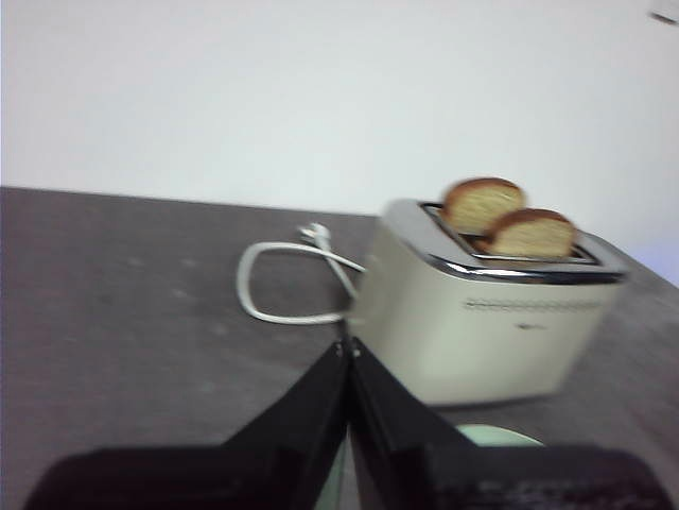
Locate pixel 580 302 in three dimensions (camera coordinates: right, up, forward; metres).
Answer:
(0.224, -0.045, 0.465)

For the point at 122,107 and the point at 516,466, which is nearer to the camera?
the point at 516,466

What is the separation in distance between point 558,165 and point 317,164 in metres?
0.535

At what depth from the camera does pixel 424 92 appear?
2.743 ft

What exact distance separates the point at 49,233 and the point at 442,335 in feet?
1.663

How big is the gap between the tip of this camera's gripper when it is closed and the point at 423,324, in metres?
0.314

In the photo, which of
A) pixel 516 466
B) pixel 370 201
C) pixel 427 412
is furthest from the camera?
pixel 370 201

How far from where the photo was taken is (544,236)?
447 millimetres

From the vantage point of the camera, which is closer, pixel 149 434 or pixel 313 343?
pixel 149 434

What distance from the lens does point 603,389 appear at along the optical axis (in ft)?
2.005

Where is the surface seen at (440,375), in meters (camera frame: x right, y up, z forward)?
(0.090, -0.116, 0.466)

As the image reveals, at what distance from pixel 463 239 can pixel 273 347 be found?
0.237 meters

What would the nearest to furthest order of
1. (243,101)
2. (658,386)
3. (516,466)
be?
(516,466), (658,386), (243,101)

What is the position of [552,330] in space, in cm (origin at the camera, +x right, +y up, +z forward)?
(20.0, -7.4, 47.4)

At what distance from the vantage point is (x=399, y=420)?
8.6 centimetres

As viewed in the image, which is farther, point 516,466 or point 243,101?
point 243,101

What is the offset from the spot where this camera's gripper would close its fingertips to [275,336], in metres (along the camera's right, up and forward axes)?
(-0.082, -0.065, 0.415)

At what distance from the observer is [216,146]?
0.767 m

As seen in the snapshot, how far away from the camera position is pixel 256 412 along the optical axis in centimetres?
44.7

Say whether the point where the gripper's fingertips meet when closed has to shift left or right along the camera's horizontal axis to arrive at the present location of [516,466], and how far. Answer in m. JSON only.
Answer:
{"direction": "right", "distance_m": 0.019}

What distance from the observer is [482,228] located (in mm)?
512

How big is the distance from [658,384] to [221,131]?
2.383 ft

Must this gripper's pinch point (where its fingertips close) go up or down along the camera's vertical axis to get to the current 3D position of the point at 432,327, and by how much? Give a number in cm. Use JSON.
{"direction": "down", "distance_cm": 3.8}

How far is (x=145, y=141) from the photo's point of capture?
0.726 metres

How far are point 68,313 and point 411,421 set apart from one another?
1.675 feet

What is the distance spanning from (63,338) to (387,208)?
0.343 metres

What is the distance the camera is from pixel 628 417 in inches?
22.59
